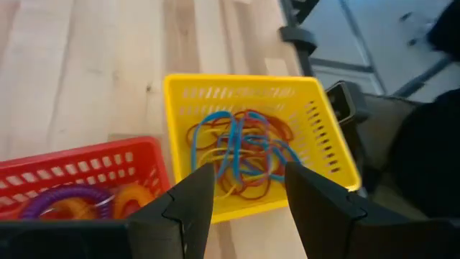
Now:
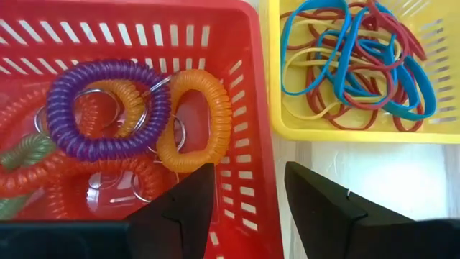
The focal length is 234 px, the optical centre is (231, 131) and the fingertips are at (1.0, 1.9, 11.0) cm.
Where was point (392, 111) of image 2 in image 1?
[278, 180]
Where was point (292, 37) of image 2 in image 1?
[201, 141]
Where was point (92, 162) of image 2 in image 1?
out of view
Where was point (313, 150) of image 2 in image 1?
[232, 230]
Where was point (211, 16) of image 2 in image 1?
[130, 147]
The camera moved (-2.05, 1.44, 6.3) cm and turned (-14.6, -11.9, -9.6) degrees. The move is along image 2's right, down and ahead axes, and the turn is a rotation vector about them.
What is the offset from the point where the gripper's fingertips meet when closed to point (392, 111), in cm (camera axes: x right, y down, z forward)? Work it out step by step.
Match in image 1: (278, 180)
Lens distortion: small
With the camera's turn undone = (278, 180) rotated by (14.6, 11.9, 9.6) degrees = (325, 132)
Shift in x = 325 - 392 = -67 px
Pixels from centre = 325 - 231 = 94 px
Depth = (focal length × move right - pixels from centre × move ahead) / shift = (234 × (-2.05) - 94 × 6.3) / (-67) = (-479.7 - 592.2) / (-67) = -1071.9 / (-67) = 16.0 cm
Right of the camera = (x - centre x) × depth / focal length = (392 - 231) × 16.0 / 234 = 11.0 cm
Down from the camera = (y - centre y) × depth / focal length = (111 - 131) × 16.0 / 234 = -1.4 cm
Offset = (right, down, depth) - fingertips = (11.0, -1.4, 16.0) - (1.0, 1.9, 11.0) = (10.0, -3.3, 5.0) cm
Is that point where the fingertips would close? no
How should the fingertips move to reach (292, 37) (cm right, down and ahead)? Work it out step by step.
Match in image 1: (201, 141)
Lens distortion: small
With the camera's turn undone = (201, 141) rotated by (14.6, 11.9, 9.6) degrees = (254, 80)
Shift in y = 80 - 37 = 43 px
Pixels from centre = 80 - 131 = -51 px
Depth = (focal length × move down - pixels from centre × move ahead) / shift = (234 × 1.44 - (-51) × 6.3) / 43 = (336.96 - (-321.3)) / 43 = 658.26 / 43 = 15.3 cm
Right of the camera = (x - centre x) × depth / focal length = (292 - 231) × 15.3 / 234 = 4.0 cm
Down from the camera = (y - centre y) × depth / focal length = (37 - 131) × 15.3 / 234 = -6.1 cm
Offset = (right, down, depth) - fingertips = (4.0, -6.1, 15.3) - (1.0, 1.9, 11.0) = (3.0, -8.0, 4.3) cm
Is that point where the fingertips would close? no
